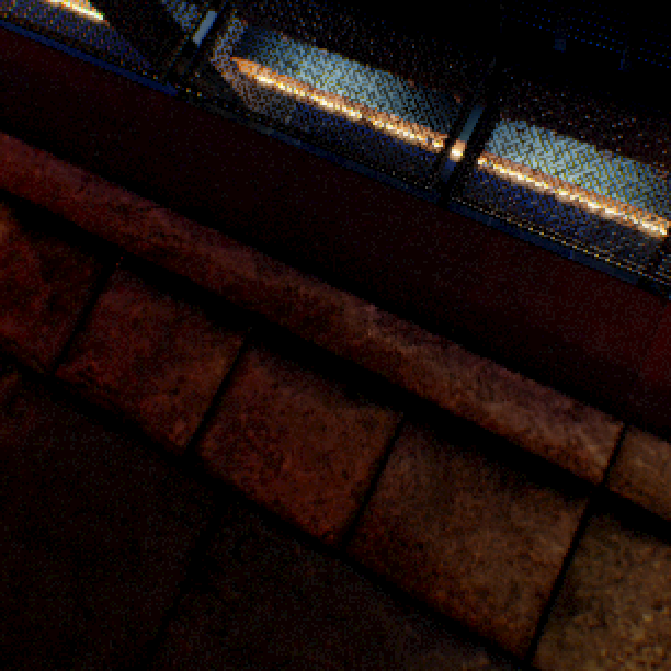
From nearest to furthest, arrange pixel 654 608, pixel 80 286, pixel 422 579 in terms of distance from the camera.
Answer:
pixel 654 608 < pixel 422 579 < pixel 80 286

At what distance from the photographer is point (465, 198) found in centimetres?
493

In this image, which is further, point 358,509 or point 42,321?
point 42,321

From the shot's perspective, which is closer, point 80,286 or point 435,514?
point 435,514

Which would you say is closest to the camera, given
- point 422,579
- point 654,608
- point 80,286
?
point 654,608

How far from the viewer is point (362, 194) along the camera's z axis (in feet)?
16.6

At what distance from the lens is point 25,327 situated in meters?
5.42

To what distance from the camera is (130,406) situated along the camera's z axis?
509 centimetres

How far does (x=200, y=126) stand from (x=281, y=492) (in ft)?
9.43

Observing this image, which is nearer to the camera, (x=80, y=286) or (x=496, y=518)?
(x=496, y=518)

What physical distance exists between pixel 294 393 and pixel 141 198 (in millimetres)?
1818

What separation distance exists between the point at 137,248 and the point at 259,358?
3.91 ft

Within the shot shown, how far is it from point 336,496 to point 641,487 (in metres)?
1.82

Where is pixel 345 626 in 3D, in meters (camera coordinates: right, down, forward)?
(0.09, 1.69, 4.51)

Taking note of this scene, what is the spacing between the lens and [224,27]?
5747 mm

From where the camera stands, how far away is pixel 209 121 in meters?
5.53

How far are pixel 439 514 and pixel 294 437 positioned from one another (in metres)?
1.04

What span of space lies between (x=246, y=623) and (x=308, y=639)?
40cm

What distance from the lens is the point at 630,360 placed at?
173 inches

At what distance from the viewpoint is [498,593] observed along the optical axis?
425cm

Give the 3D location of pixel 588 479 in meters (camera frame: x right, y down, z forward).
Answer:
(1.46, 0.80, 4.04)

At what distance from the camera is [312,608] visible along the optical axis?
4.57 meters

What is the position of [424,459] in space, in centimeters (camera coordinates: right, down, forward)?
(57, 74, 448)
